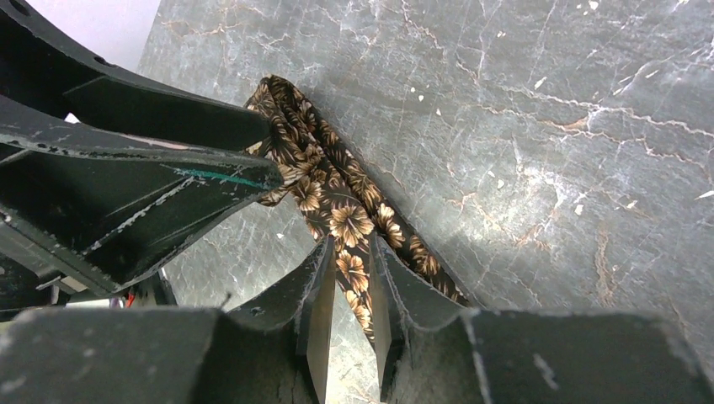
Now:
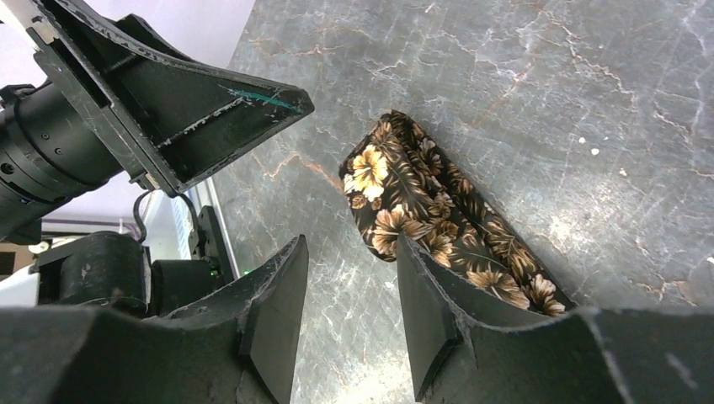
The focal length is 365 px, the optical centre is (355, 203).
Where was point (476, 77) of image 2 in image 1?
[341, 44]
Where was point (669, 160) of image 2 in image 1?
[466, 99]
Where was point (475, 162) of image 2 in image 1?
[341, 117]
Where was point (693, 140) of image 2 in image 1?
[479, 82]
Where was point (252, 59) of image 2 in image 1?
[165, 41]
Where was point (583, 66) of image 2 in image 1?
[413, 29]
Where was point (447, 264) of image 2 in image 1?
[317, 205]
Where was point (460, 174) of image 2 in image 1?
[329, 128]
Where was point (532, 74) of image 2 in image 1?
[379, 38]
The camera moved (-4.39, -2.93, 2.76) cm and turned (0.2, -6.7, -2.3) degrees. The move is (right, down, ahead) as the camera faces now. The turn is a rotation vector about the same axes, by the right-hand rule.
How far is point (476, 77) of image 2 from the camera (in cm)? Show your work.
In image 1: (341, 44)
Lens distortion: small
With the camera's turn undone = (341, 44) rotated by (-0.2, 6.7, 2.3) degrees = (390, 45)
Parallax in x = 390 - 476 = -86 px
Pixels from centre = 390 - 355 = 35 px
Depth = (focal length * move right - pixels from centre * move ahead) / parallax = (365 * (-4.39) - 35 * 2.76) / (-86) = (-1602.35 - 96.6) / (-86) = -1698.95 / (-86) = 19.8 cm
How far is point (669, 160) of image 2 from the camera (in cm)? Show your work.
In image 1: (466, 99)
Lens distortion: small
With the camera's turn undone = (466, 99) rotated by (-0.2, 6.7, 2.3) degrees = (519, 101)
Parallax in x = 519 - 669 = -150 px
Pixels from centre = 519 - 355 = 164 px
Depth = (focal length * move right - pixels from centre * move ahead) / parallax = (365 * (-4.39) - 164 * 2.76) / (-150) = (-1602.35 - 452.64) / (-150) = -2054.99 / (-150) = 13.7 cm
